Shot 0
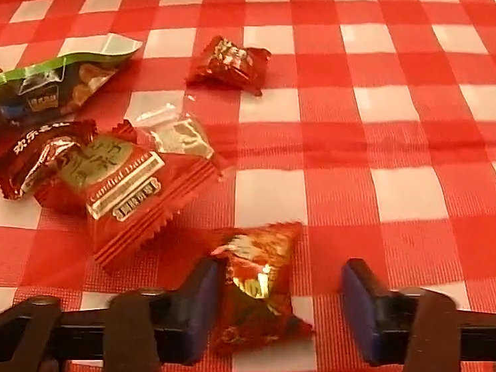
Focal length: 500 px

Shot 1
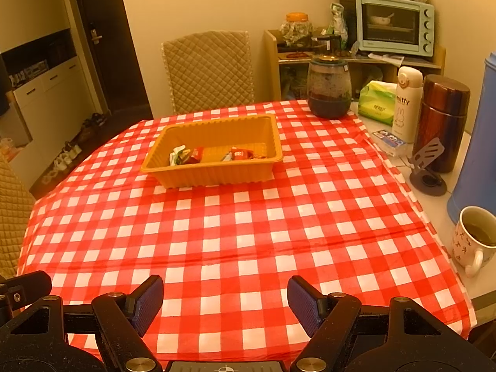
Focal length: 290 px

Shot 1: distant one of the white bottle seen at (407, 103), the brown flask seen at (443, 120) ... the white bottle
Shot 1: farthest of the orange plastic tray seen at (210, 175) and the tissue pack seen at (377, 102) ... the tissue pack
